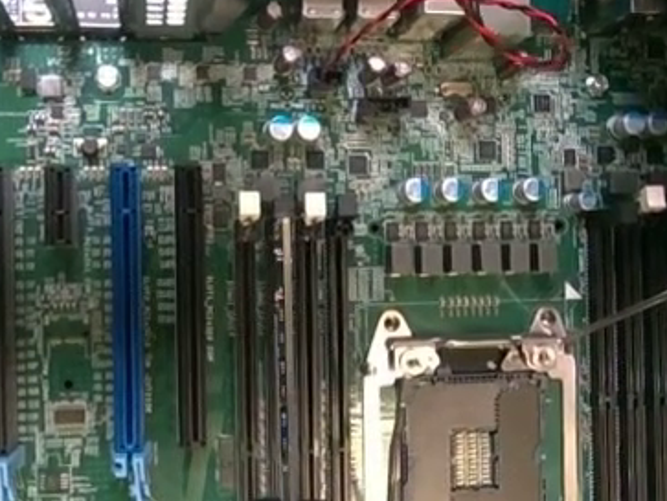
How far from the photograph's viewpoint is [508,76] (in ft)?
0.849

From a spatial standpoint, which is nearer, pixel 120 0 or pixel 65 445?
pixel 120 0

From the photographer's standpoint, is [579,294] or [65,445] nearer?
[65,445]

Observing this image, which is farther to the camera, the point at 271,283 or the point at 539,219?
the point at 539,219

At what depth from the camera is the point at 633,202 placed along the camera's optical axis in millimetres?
250

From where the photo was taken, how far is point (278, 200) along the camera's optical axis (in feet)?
0.731

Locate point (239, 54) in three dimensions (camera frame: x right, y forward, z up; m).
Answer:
(-0.031, 0.239, 0.066)

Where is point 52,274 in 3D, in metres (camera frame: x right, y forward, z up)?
(-0.090, 0.223, -0.008)

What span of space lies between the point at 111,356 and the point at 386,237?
0.328 ft

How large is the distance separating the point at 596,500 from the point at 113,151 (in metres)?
0.206

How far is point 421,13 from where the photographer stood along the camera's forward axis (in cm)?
22.9

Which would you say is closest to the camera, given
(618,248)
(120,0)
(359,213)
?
(120,0)

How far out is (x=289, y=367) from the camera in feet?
0.777

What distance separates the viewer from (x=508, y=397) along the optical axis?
0.845ft

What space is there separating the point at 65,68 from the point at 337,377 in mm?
135

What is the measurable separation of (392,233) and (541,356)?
6.6 centimetres

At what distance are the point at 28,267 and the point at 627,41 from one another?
223 millimetres

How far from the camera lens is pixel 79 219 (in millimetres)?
225

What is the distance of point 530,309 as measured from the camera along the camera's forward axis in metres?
0.262

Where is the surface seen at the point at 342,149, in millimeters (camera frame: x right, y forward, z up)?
(3, 247, 34)

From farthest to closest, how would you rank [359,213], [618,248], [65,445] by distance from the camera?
1. [618,248]
2. [359,213]
3. [65,445]

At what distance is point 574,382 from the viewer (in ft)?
0.868

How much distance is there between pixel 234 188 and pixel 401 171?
5.8 centimetres
